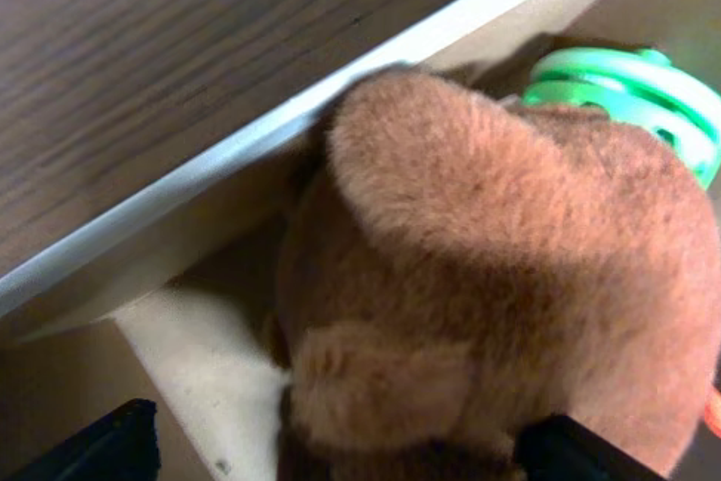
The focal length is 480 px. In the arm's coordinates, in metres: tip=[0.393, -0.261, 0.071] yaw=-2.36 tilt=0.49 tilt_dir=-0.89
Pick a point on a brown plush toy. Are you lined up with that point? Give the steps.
Brown plush toy: at (501, 271)
Where the gripper would land: (325, 427)
Gap right in the image ≈ 0.028 m
Gap up in the image ≈ 0.031 m
Image right, in the arm's axes = (cos(yaw), sin(yaw)) = (cos(-2.36), sin(-2.36)) = (-0.710, -0.704)
Image up, in the arm's axes = (-sin(yaw), cos(yaw)) = (0.704, -0.710)
Move = gap right * image right + gap up * image up = 0.028 * (-0.710, -0.704) + 0.031 * (0.704, -0.710) = (0.002, -0.042) m
New position = tip + move = (0.393, -0.261) + (0.002, -0.042) = (0.395, -0.303) m
Length of the move = sqrt(0.002^2 + (-0.042)^2) = 0.042 m
Lined up (within 0.02 m)? 0.042 >= 0.02, so no
